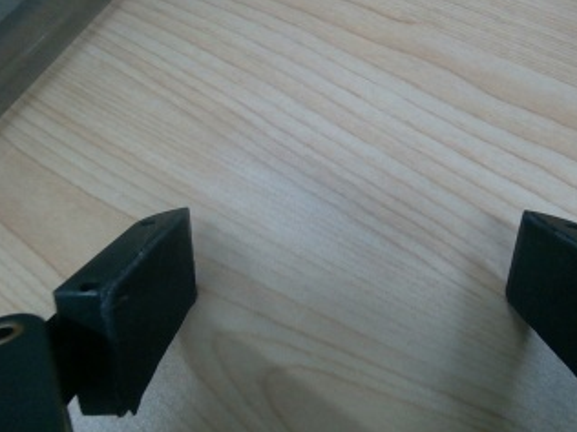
| farther of pixel [210, 39] and pixel [170, 385] | pixel [210, 39] |
| viewer distance to pixel [260, 164] | 12.0 cm |
| pixel [388, 20] distance from viewpoint | 14.7 cm |
| camera range to pixel [86, 108] | 13.4 cm |
| pixel [55, 75] z distance from camera | 14.2 cm |
